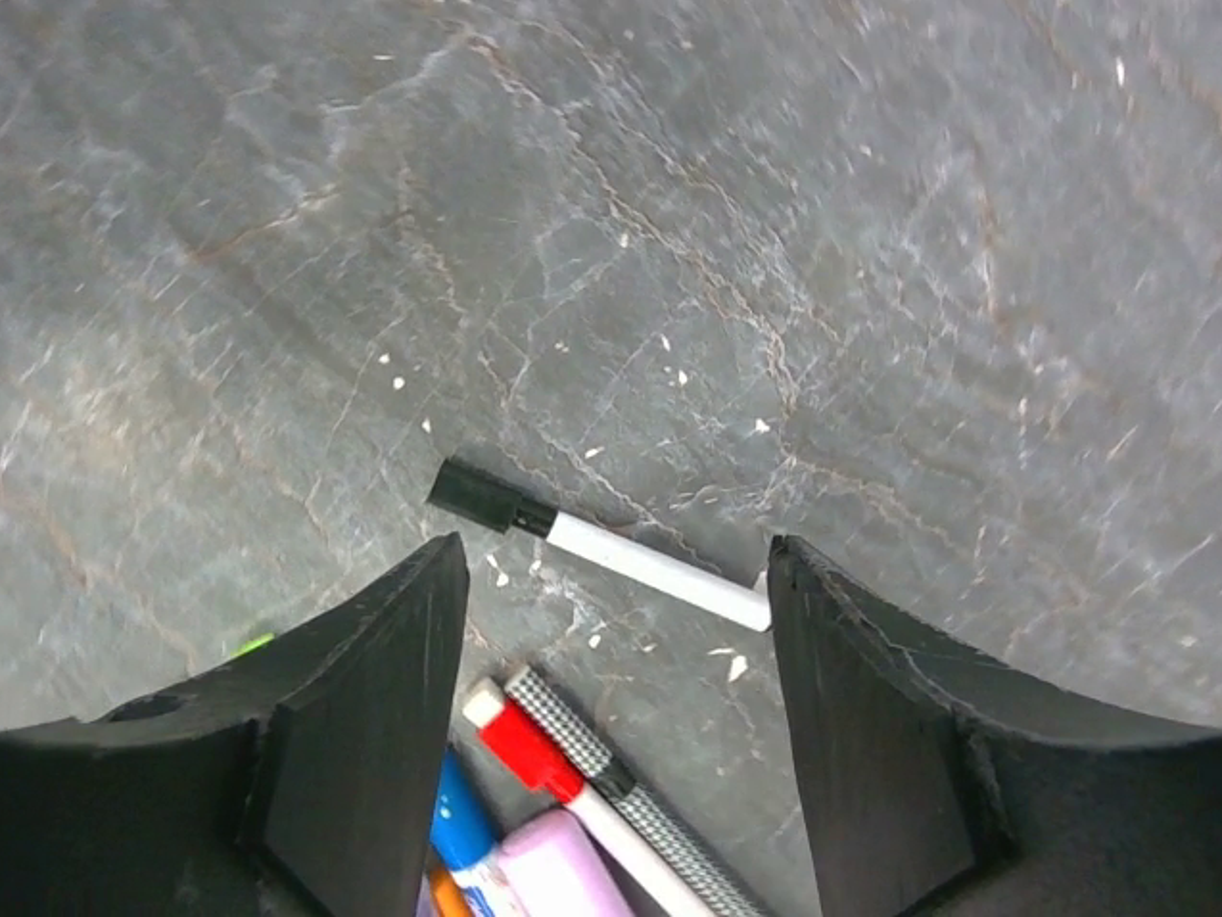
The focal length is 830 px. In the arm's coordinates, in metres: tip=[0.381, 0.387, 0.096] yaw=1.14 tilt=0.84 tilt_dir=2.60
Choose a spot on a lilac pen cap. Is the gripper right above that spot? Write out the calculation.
Lilac pen cap: at (559, 877)
Spot straight below the gripper: (581, 503)
Offset right in the picture ~ -0.007 m
Offset up in the picture ~ -0.100 m
Picture right, in the arm's axes = (cos(yaw), sin(yaw)) = (cos(1.14), sin(1.14)) = (0.418, 0.909)
Picture up, in the arm's axes = (-sin(yaw), cos(yaw)) = (-0.909, 0.418)
Move = offset right * picture right + offset up * picture up = -0.007 * (0.418, 0.909) + (-0.100) * (-0.909, 0.418) = (0.088, -0.048) m
Target = tip + move = (0.381, 0.387) + (0.088, -0.048) = (0.469, 0.339) m
Length of the move = sqrt(0.088**2 + (-0.048)**2) = 0.100 m
Lined up (within 0.02 m)? 0.100 >= 0.02, so no
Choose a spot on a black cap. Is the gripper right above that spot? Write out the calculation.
Black cap: at (484, 499)
Spot straight below the gripper: (581, 503)
Offset right in the picture ~ -0.025 m
Offset up in the picture ~ 0.003 m
Picture right, in the arm's axes = (cos(yaw), sin(yaw)) = (cos(1.14), sin(1.14)) = (0.418, 0.909)
Picture up, in the arm's axes = (-sin(yaw), cos(yaw)) = (-0.909, 0.418)
Move = offset right * picture right + offset up * picture up = -0.025 * (0.418, 0.909) + 0.003 * (-0.909, 0.418) = (-0.013, -0.021) m
Target = tip + move = (0.381, 0.387) + (-0.013, -0.021) = (0.368, 0.366) m
Length of the move = sqrt((-0.013)**2 + (-0.021)**2) = 0.025 m
Lined up (within 0.02 m)? 0.025 >= 0.02, so no
